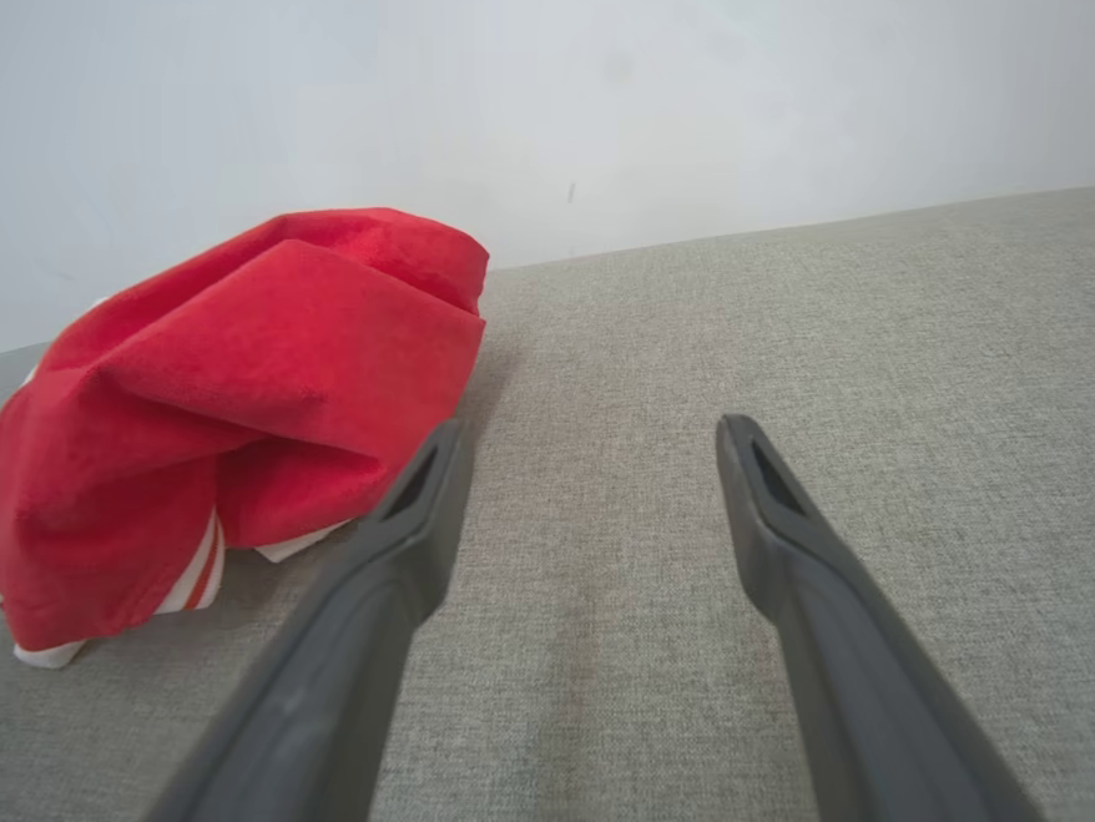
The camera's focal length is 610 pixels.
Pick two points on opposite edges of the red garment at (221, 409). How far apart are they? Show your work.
Real span ≈ 8.2 cm
Opposite edges: (148, 281), (294, 538)
Span in pixels = √((294 - 148)² + (538 - 281)²) = 296 px
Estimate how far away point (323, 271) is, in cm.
17.7
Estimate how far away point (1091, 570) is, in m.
0.162
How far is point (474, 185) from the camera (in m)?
0.530
